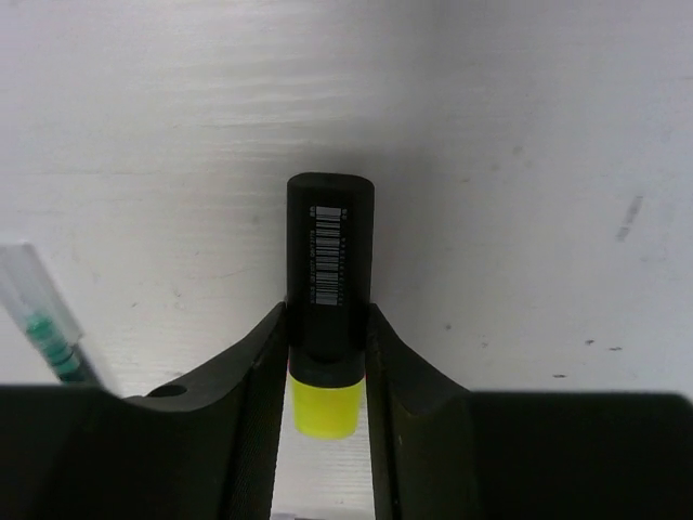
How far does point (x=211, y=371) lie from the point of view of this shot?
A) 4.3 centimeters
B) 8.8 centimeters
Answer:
B)
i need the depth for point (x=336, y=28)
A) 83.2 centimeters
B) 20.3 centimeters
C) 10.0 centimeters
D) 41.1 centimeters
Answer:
C)
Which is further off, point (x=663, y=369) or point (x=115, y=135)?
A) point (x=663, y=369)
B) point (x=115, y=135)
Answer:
A)
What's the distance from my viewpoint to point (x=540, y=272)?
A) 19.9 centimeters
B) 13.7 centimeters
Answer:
B)
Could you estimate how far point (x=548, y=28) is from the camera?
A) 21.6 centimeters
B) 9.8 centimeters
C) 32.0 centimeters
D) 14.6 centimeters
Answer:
B)
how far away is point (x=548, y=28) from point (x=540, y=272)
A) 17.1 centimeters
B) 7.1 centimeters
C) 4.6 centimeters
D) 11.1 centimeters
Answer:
B)
